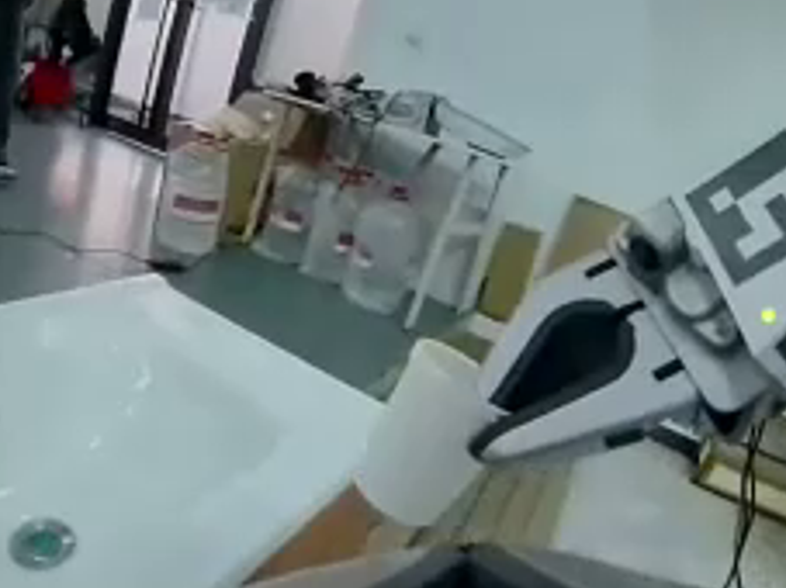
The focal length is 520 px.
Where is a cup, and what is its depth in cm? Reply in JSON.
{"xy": [420, 434], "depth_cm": 23.8}
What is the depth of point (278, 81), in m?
3.119
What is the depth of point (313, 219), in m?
2.257
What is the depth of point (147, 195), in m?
2.468
